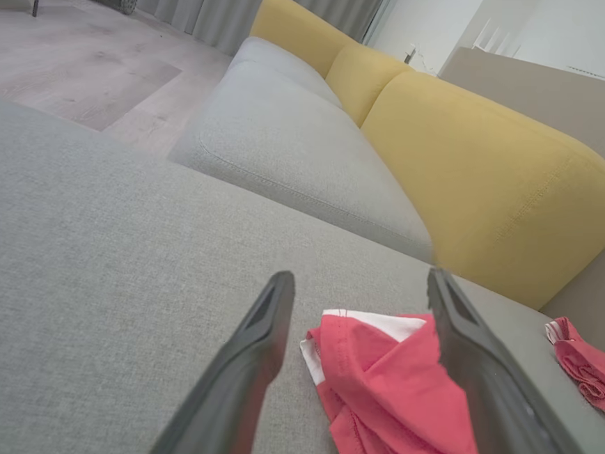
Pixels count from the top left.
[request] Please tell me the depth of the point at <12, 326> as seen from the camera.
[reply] 18.9 cm
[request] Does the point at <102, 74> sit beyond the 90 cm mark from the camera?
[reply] yes
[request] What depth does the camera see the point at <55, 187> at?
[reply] 29.5 cm
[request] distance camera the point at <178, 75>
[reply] 212.5 cm
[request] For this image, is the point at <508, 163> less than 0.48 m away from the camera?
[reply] no
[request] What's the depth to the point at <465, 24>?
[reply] 167.8 cm
